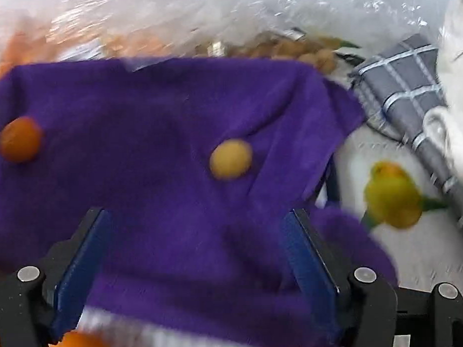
The distance from the camera to the grey checked folded cloth at (403, 85) is 22.2 cm.
The real width of the small round yellow fruit at (230, 159) is roughly 3.0 cm.
The small round yellow fruit at (230, 159) has a depth from the camera of 20.3 cm.
